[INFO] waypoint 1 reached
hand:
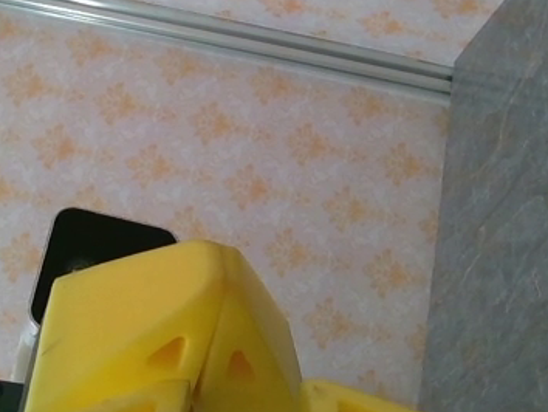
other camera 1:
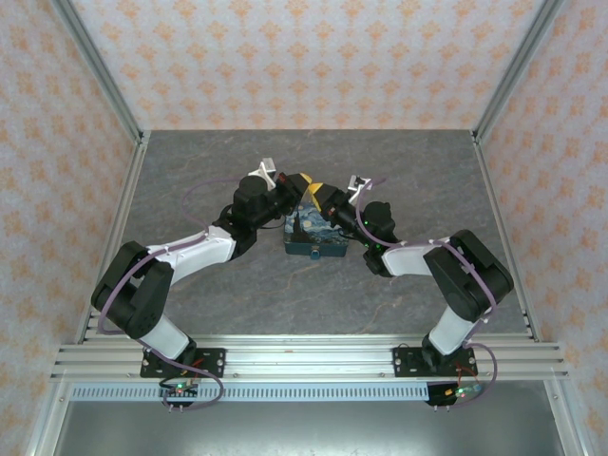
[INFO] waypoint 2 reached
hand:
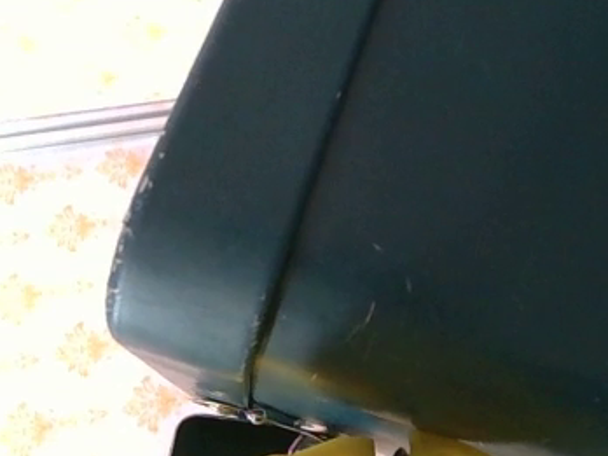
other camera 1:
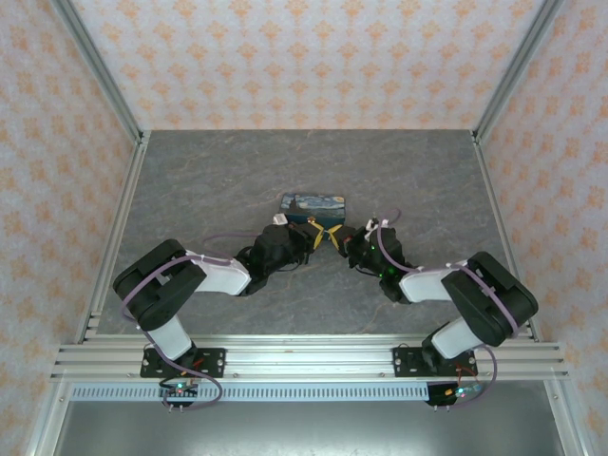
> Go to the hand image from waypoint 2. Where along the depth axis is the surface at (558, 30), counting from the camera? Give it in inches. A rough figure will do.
3
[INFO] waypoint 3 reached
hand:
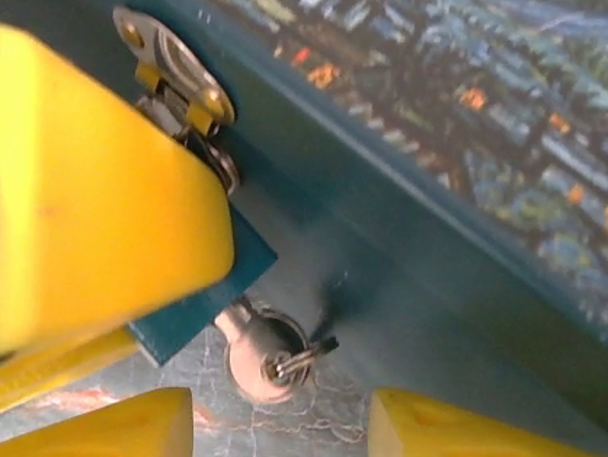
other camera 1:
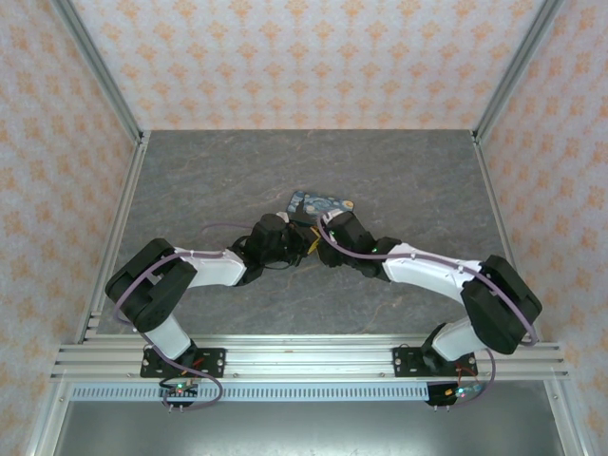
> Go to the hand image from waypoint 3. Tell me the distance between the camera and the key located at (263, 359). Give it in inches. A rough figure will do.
4
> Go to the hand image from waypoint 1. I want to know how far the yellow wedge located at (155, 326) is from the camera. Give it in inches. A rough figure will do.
4
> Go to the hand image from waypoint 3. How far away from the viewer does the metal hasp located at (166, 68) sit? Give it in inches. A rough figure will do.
3
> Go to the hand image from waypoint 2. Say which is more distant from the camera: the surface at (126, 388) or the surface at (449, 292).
surface at (126, 388)
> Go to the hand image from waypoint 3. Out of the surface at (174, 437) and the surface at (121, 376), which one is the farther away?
surface at (121, 376)
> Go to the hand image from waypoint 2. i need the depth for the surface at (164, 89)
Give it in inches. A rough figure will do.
33
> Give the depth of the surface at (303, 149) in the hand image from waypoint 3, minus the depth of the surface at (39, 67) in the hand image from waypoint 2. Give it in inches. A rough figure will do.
-27
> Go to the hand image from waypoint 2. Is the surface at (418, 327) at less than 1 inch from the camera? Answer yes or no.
No
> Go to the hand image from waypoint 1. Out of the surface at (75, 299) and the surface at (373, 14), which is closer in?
surface at (75, 299)
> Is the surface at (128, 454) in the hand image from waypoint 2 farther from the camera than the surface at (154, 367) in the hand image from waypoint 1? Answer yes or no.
Yes
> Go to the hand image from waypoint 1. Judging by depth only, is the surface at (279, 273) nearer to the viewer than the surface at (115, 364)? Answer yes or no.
No
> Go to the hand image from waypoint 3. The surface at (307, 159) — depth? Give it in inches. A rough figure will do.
3
